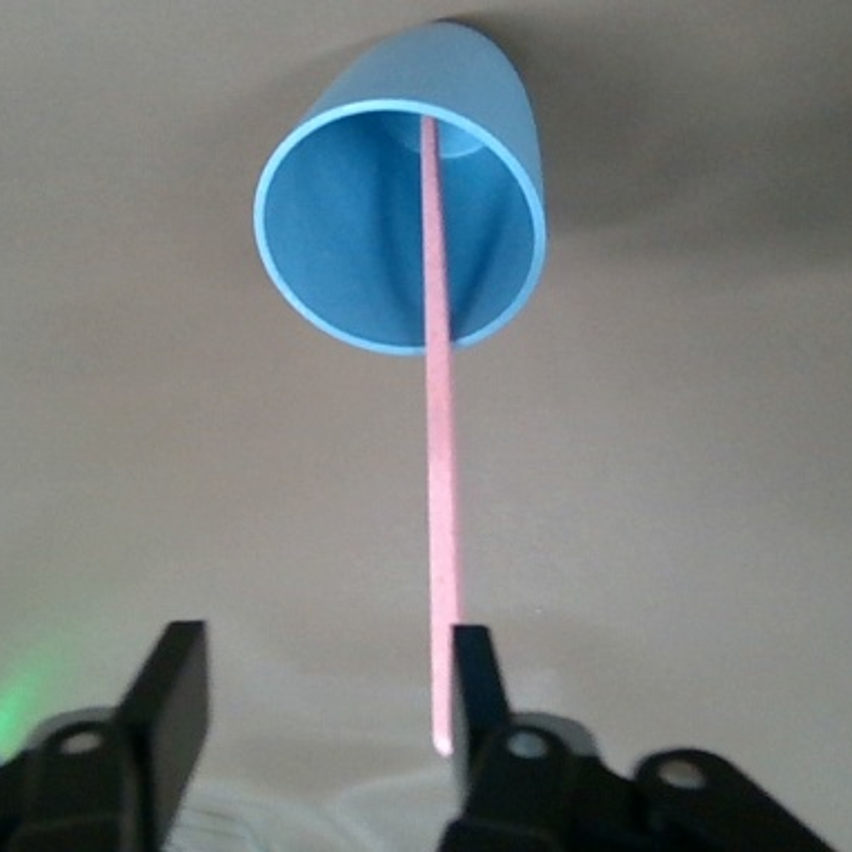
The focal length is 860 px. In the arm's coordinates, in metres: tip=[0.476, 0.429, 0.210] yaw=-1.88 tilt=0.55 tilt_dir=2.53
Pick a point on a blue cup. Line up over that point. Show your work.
Blue cup: pixel (337, 194)
Spot straight below the gripper: (415, 341)
Error right in the image ≈ -0.032 m
Error up in the image ≈ 0.021 m
Image right, in the arm's axes = (cos(yaw), sin(yaw)) = (cos(-1.88), sin(-1.88)) = (-0.304, -0.953)
Image up, in the arm's axes = (-sin(yaw), cos(yaw)) = (0.953, -0.304)
Move = error right × image right + error up × image up = -0.032 × (-0.304, -0.953) + 0.021 × (0.953, -0.304) = (0.030, 0.024) m
Goal = tip + move = (0.476, 0.429) + (0.030, 0.024) = (0.506, 0.453) m
Length of the move = √(0.030² + 0.024²) = 0.038 m
Already lined up (within 0.02 m)? 0.038 ≥ 0.02, so no
